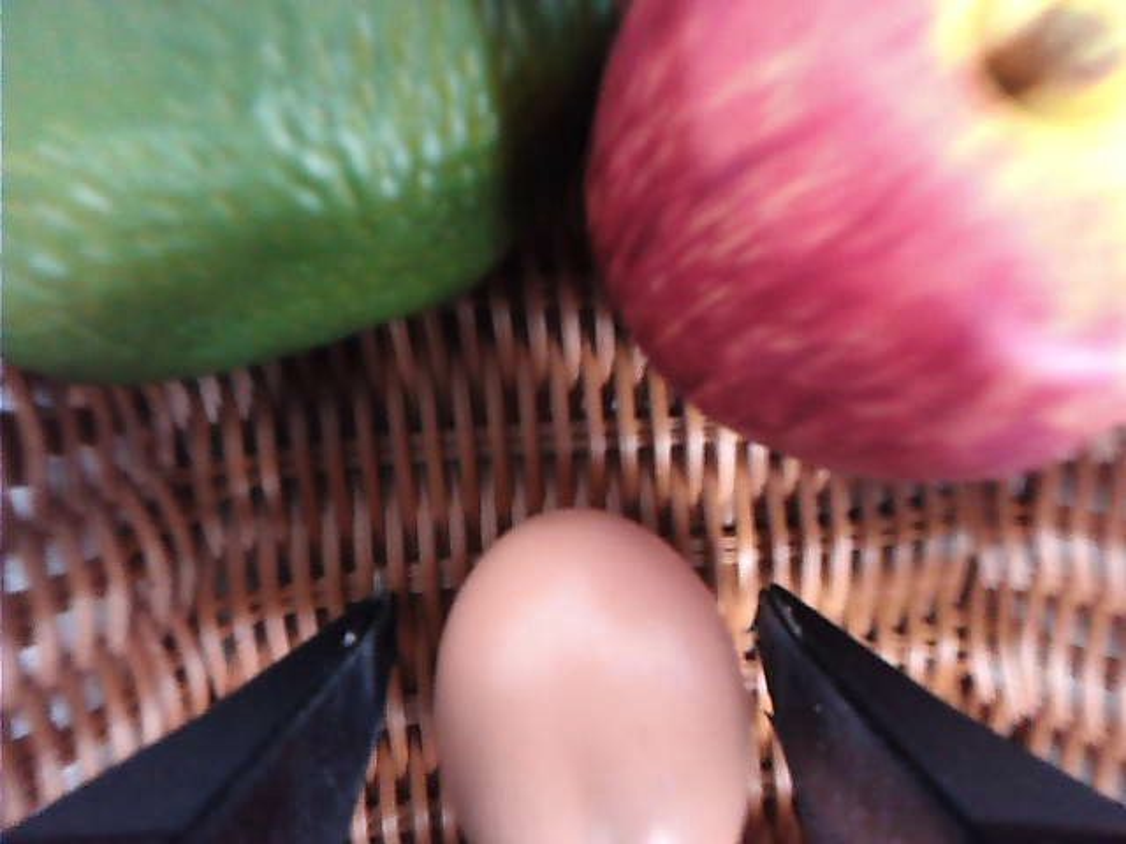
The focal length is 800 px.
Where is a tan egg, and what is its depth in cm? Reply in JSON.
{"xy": [592, 711], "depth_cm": 9.8}
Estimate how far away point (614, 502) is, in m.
0.134
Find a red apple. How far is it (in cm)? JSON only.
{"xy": [857, 203], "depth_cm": 5.9}
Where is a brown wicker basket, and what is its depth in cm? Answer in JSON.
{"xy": [194, 523], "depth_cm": 13.0}
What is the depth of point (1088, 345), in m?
0.061
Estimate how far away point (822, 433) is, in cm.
7.3
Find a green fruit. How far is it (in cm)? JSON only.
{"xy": [248, 180], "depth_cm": 7.5}
